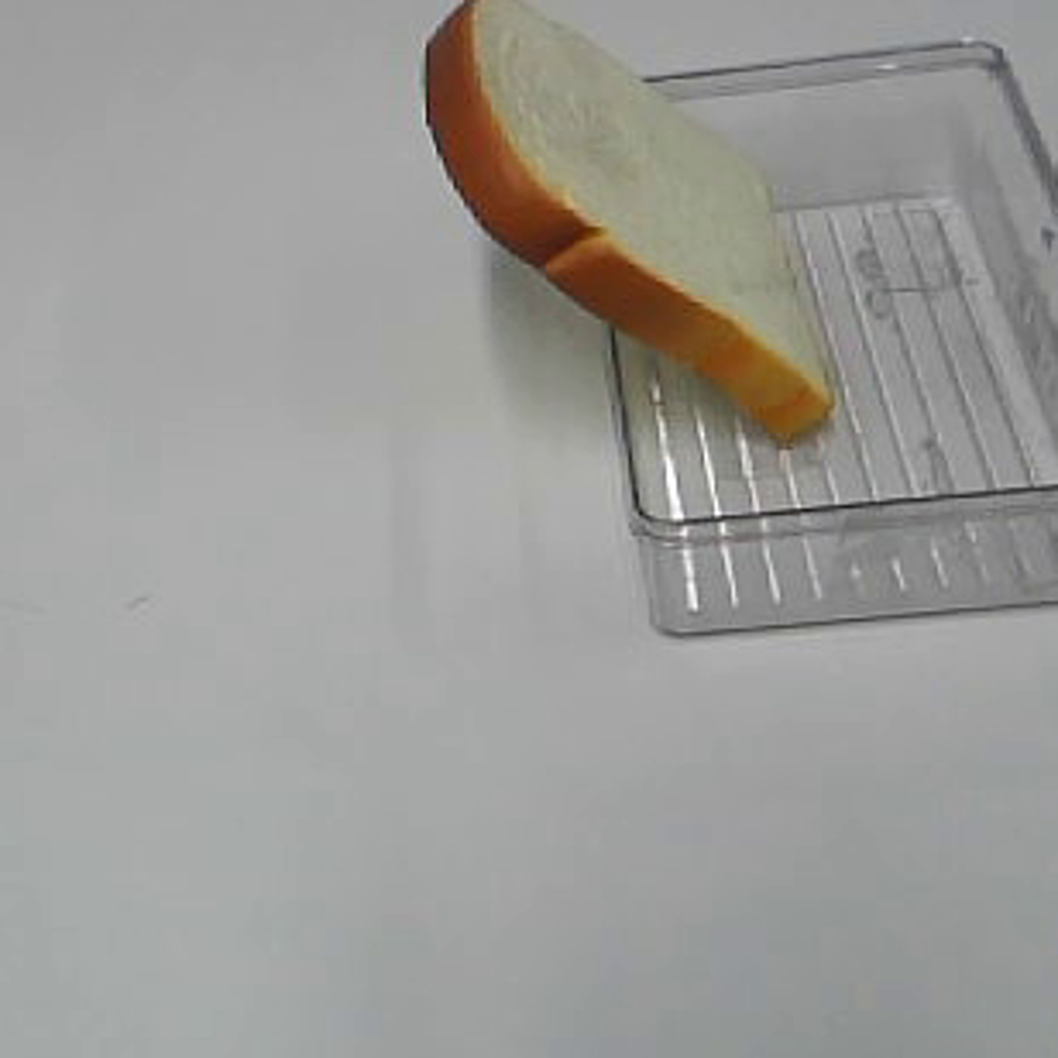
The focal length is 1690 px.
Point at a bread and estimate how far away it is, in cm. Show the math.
Pixel: (585, 173)
Opposite edges: (427, 55), (822, 348)
Span in the image = sqrt((822 - 427)**2 + (348 - 55)**2) = 492 px
True span ~ 13.8 cm
Depth = focal length * true span / span in the image = 1690 * 13.8 / 492 = 47.4 cm
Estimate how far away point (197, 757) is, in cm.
43.5
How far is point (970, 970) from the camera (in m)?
0.379
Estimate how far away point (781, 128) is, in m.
0.537
